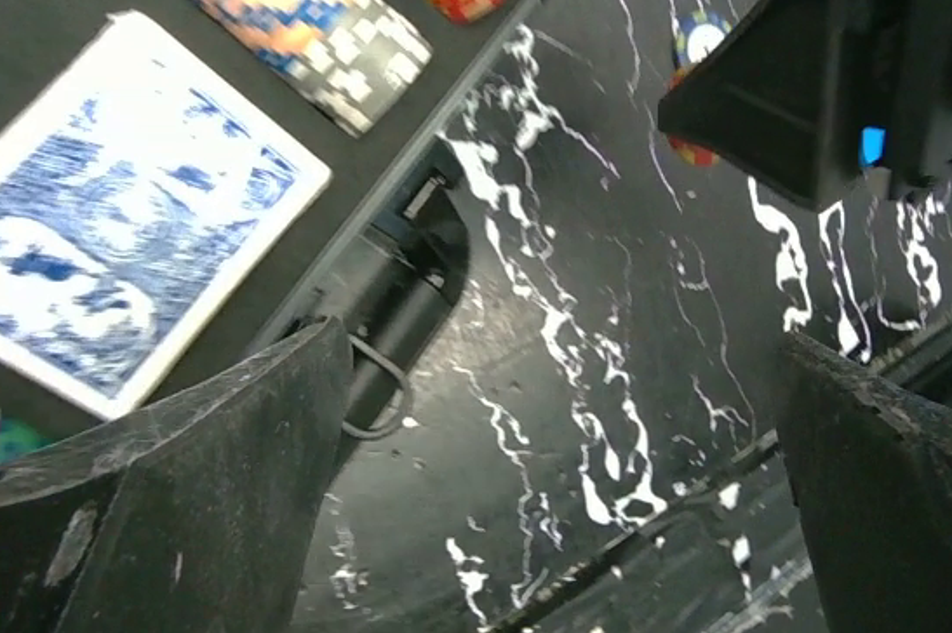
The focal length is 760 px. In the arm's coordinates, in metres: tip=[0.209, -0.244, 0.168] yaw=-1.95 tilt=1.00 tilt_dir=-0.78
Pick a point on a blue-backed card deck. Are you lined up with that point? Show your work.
Blue-backed card deck: at (89, 239)
Going straight down, the gripper lands at: (356, 304)
Error right in the picture ≈ -0.081 m
Error up in the picture ≈ 0.022 m
Picture right, in the arm's axes = (cos(yaw), sin(yaw)) = (cos(-1.95), sin(-1.95)) = (-0.370, -0.929)
Picture up, in the arm's axes = (-sin(yaw), cos(yaw)) = (0.929, -0.370)
Move = error right × picture right + error up × picture up = -0.081 × (-0.370, -0.929) + 0.022 × (0.929, -0.370) = (0.050, 0.067) m
Goal = tip + move = (0.209, -0.244) + (0.050, 0.067) = (0.259, -0.177) m
Length of the move = √(0.050² + 0.067²) = 0.084 m
Lined up (within 0.02 m)? 0.084 ≥ 0.02, so no
